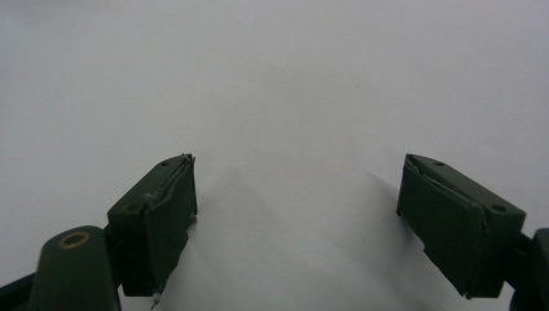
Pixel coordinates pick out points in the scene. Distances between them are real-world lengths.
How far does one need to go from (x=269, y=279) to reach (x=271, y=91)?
3.29 inches

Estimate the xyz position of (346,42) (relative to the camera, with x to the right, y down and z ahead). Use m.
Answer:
(0.040, -0.062, 0.153)

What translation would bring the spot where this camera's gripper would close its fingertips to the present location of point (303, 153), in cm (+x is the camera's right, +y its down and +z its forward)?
(0.4, -0.7, 0.8)

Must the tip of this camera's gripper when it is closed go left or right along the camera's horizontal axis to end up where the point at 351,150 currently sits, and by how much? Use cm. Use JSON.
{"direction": "right", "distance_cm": 2.5}

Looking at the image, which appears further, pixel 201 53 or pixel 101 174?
pixel 201 53

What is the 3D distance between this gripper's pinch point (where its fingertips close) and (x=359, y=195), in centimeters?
2.7

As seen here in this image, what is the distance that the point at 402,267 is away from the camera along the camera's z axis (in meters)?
0.101

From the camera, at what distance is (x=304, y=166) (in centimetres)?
11.8

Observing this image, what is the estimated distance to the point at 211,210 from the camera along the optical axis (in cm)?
10.9

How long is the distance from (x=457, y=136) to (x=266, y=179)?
8.8 centimetres

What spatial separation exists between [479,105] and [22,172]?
0.671 feet

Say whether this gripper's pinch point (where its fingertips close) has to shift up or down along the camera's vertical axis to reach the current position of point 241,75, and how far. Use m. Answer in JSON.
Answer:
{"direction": "up", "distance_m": 0.046}

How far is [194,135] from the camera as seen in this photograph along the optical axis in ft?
0.409

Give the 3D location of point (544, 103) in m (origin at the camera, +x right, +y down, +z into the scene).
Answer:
(0.130, -0.025, 0.134)

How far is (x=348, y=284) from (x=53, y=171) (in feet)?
0.410

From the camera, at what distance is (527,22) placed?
0.162 meters

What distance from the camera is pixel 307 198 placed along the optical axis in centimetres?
11.2

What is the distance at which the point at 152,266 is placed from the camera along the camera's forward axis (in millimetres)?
62

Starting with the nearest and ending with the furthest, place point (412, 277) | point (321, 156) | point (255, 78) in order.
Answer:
point (412, 277) < point (321, 156) < point (255, 78)

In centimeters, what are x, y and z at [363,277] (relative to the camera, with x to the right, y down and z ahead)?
(3.1, 4.3, 9.9)

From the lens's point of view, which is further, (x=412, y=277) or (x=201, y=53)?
(x=201, y=53)

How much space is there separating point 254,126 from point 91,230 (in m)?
0.078

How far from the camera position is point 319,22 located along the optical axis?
0.529ft

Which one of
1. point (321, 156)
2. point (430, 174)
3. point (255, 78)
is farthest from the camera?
point (255, 78)

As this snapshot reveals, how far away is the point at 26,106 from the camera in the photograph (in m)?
0.131

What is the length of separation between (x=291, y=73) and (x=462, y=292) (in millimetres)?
112

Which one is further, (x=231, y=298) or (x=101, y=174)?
(x=101, y=174)
